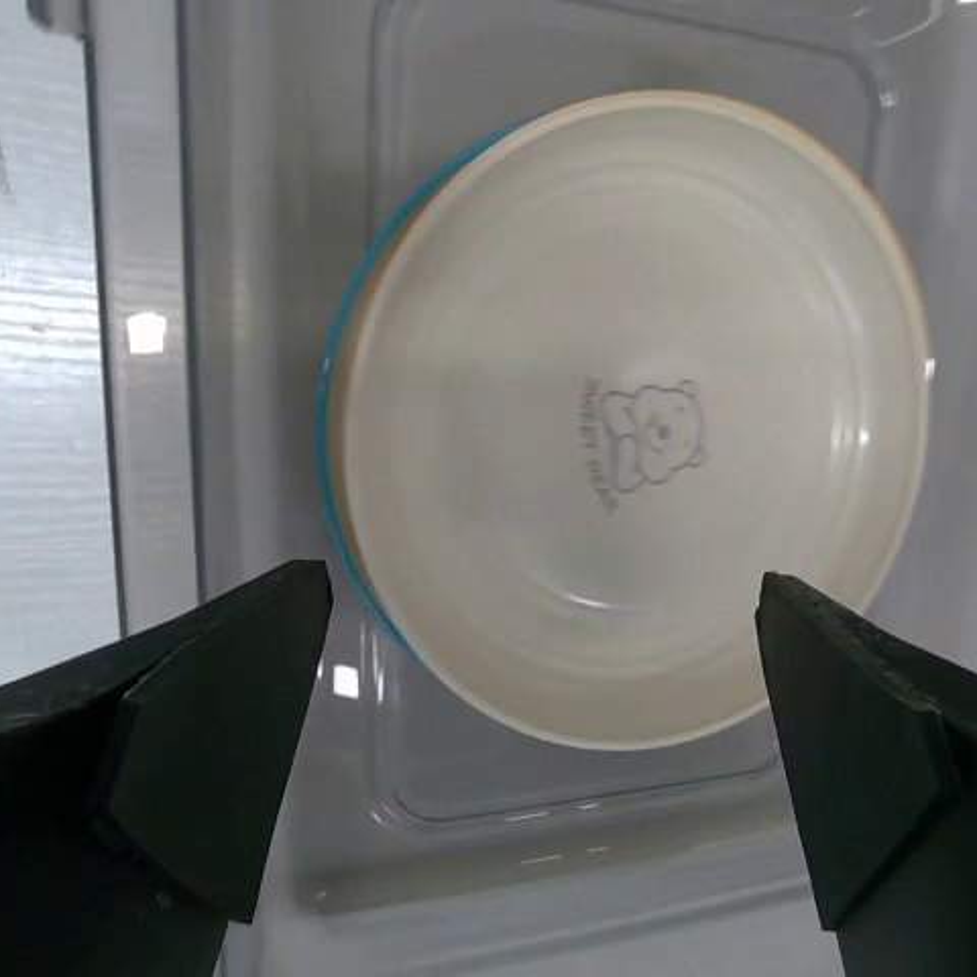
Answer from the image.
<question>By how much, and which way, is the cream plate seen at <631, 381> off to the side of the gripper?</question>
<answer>2.6 cm right.</answer>
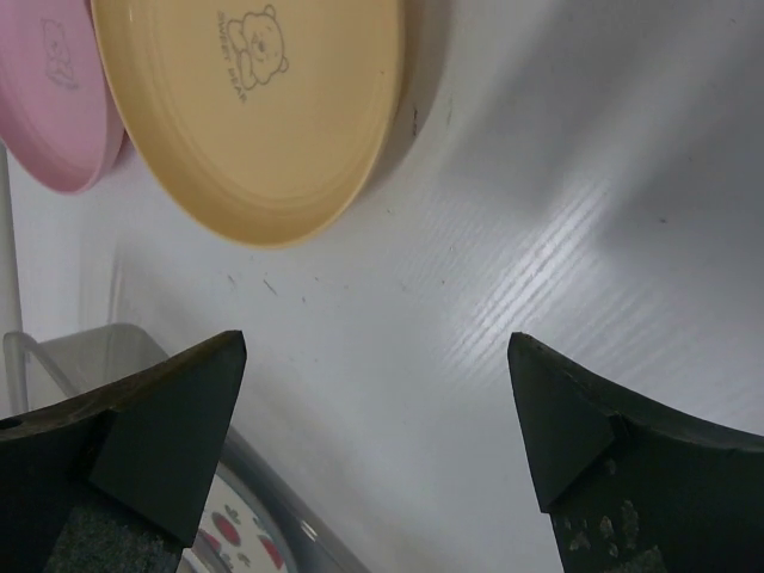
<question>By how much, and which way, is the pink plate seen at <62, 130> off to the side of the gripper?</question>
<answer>25.0 cm left.</answer>
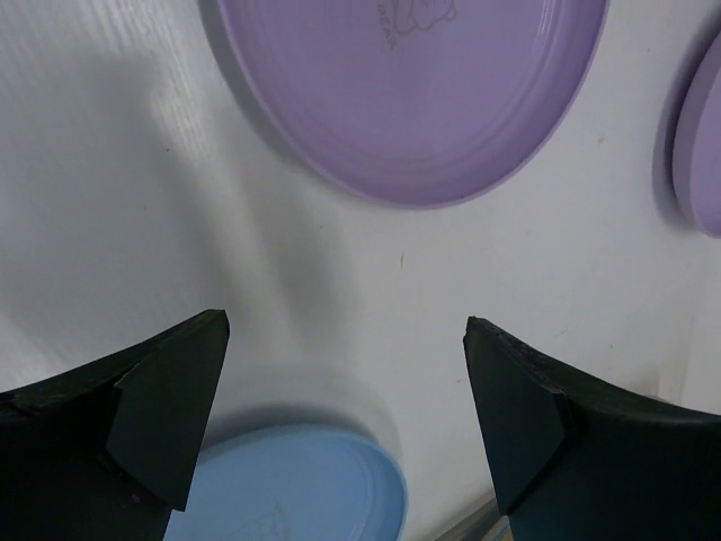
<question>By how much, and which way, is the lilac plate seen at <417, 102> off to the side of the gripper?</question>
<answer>3.3 cm right.</answer>
